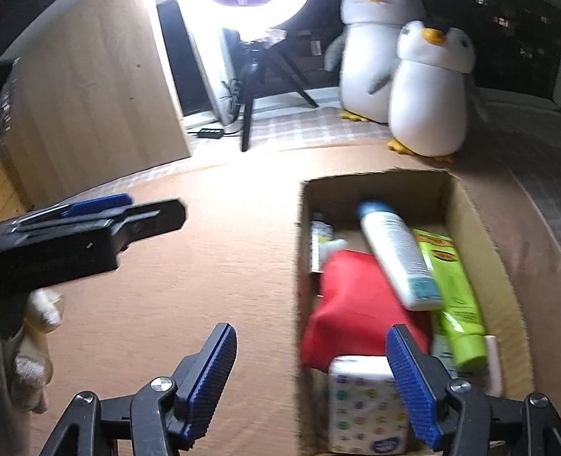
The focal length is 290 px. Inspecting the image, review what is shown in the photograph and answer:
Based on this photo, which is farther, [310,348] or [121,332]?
[121,332]

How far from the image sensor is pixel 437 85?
0.965 ft

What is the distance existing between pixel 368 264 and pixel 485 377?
0.14m

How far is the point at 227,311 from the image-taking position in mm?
289

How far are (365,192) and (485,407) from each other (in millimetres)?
268

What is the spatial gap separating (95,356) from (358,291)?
12.85 inches

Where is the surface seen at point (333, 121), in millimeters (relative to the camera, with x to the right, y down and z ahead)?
(97, -205, 513)

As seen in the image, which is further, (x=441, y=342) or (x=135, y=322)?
(x=135, y=322)

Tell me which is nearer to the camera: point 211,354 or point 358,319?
point 211,354

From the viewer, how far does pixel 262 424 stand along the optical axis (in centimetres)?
20.5

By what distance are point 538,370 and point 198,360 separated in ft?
0.97

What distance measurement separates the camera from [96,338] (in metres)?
0.30

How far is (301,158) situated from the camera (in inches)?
17.35

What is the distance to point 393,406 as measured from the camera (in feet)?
0.48

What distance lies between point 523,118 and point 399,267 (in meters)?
0.59

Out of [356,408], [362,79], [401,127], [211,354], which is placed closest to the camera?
[211,354]

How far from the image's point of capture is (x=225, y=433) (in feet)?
0.67

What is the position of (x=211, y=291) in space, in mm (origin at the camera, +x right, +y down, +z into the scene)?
(-79, 70, 310)

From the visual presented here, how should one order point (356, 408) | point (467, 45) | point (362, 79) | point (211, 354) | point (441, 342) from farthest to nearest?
point (362, 79)
point (467, 45)
point (441, 342)
point (356, 408)
point (211, 354)

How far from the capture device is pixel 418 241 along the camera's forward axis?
0.27m

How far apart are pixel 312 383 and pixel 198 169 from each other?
1.319 ft

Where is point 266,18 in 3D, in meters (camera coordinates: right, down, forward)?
(-0.031, -0.319, 0.349)

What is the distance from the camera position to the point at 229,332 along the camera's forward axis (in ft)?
0.36
